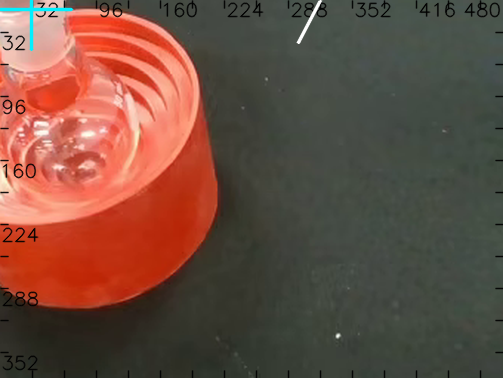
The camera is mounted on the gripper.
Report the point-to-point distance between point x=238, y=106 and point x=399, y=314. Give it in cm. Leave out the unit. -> 10.6
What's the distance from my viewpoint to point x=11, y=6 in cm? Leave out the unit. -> 26.1
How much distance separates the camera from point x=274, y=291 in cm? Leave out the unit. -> 29.6
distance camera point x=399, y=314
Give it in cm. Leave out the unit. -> 28.8
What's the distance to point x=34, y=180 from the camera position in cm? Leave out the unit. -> 28.6
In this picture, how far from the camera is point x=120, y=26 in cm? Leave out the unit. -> 31.4
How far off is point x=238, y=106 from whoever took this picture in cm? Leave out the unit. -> 34.7
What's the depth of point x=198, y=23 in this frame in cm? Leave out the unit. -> 37.7
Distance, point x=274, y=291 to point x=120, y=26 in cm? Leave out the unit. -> 10.6
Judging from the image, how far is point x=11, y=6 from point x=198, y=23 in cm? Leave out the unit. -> 12.6
